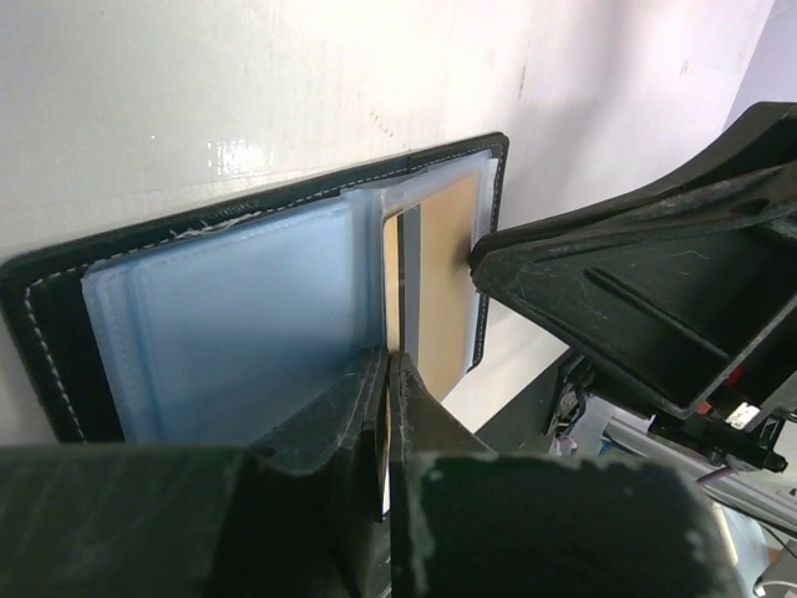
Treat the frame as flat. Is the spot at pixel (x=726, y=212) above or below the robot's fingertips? Above
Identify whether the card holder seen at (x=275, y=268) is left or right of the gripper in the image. Left
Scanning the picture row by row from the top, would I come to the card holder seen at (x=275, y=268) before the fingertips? Yes
